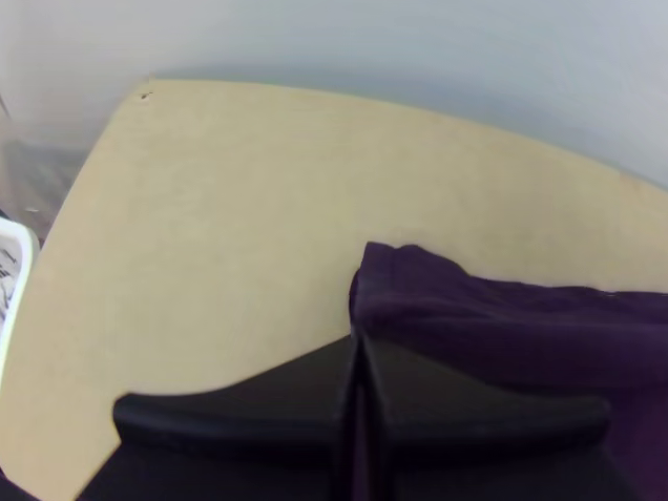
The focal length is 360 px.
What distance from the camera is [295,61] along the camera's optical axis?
33.4 centimetres

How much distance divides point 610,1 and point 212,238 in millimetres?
408

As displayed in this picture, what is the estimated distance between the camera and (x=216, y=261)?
0.259 metres

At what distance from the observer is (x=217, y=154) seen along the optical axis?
30.2 centimetres

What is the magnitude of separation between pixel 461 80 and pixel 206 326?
1.060 ft

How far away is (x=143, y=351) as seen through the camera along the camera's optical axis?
22.6 centimetres

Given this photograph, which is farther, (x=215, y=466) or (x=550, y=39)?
(x=550, y=39)

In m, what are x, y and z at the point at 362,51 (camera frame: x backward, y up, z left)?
(-0.316, 0.194, -0.026)

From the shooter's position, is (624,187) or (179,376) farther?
(624,187)

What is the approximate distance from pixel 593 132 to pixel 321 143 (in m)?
0.319

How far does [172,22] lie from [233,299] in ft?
0.961

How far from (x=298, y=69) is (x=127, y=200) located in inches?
8.35

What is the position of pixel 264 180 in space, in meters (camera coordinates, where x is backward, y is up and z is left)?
(-0.291, 0.058, 0.058)

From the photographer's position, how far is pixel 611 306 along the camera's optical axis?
247mm

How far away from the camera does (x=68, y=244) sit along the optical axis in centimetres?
25.9

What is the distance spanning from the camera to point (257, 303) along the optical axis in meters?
0.246

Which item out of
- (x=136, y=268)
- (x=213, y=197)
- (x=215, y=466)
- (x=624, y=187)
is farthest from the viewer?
(x=624, y=187)

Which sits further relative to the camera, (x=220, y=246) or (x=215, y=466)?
(x=220, y=246)

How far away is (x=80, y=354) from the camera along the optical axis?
0.722 ft

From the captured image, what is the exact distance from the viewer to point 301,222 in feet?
0.902

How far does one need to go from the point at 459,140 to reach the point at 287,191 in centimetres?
17.2

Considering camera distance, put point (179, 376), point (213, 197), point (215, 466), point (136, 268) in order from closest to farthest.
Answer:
point (215, 466)
point (179, 376)
point (136, 268)
point (213, 197)

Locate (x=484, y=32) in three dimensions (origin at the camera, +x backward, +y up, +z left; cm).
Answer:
(-26.9, 20.3, -13.6)
